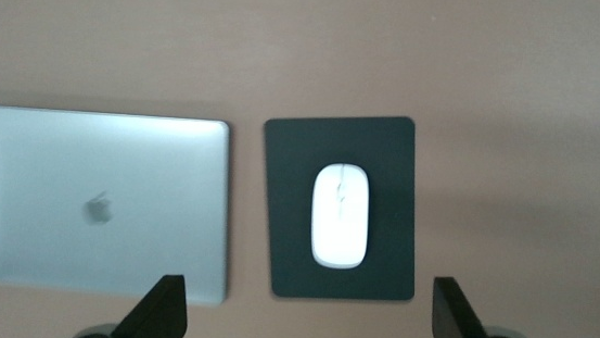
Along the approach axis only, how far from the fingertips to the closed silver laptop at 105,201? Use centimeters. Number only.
31.0
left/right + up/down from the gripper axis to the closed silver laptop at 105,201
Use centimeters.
25.2 to the left, 3.6 down
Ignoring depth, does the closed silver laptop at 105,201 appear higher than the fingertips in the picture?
yes
